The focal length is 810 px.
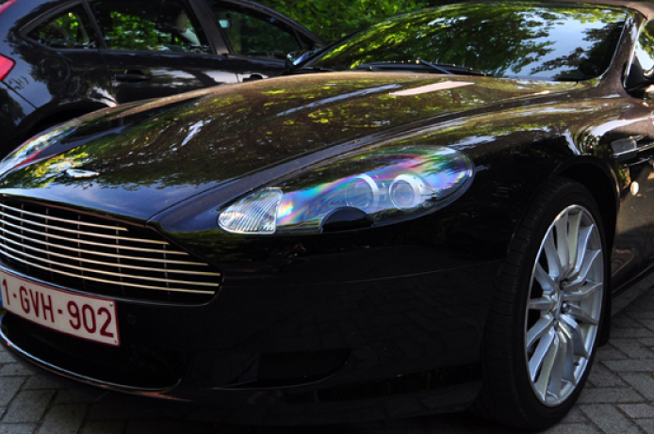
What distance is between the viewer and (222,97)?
3.24 metres

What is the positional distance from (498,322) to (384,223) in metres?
0.48

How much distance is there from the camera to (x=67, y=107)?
4797 mm

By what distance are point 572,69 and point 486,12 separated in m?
0.77

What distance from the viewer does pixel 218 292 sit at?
211 cm

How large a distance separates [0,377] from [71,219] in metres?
0.97

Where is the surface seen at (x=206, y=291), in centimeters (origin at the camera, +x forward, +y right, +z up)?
(213, -31, -19)

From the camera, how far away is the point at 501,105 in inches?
109

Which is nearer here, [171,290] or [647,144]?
[171,290]

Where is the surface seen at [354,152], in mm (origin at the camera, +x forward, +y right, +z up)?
(2325, 80, 188)

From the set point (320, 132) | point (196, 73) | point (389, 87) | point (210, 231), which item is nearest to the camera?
point (210, 231)

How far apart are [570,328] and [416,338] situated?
75 centimetres

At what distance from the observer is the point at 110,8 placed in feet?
16.7

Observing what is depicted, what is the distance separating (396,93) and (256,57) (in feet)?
9.91

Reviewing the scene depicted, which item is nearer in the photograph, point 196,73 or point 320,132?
point 320,132

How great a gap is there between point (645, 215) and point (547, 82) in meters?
0.65

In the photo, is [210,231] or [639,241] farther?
[639,241]

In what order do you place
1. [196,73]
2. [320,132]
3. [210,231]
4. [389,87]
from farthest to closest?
[196,73] > [389,87] > [320,132] > [210,231]

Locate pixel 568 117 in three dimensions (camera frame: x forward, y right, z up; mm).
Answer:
(2785, 841, 348)

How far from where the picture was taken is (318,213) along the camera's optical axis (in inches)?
83.5

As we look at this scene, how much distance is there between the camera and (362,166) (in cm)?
224

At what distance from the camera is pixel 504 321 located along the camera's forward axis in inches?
91.8

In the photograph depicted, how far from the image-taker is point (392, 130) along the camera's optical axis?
249 cm
